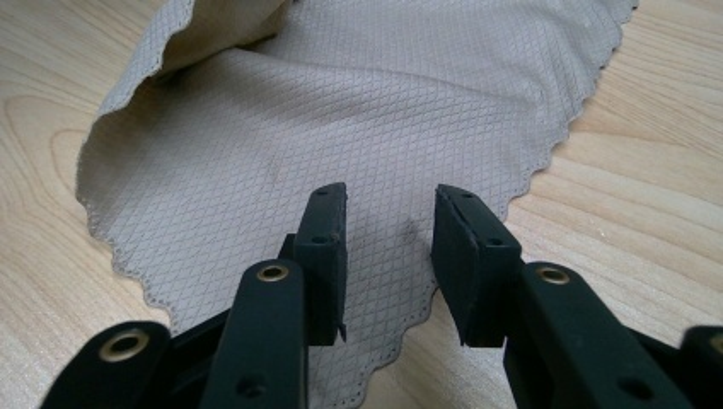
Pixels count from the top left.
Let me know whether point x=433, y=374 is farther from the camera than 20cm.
No
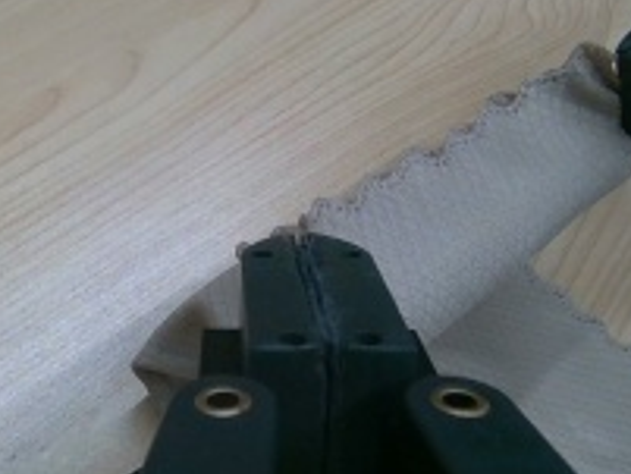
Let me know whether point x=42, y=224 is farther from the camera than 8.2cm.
Yes
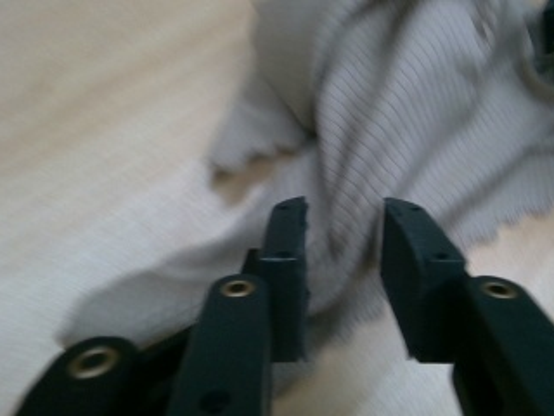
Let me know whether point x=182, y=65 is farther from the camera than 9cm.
Yes
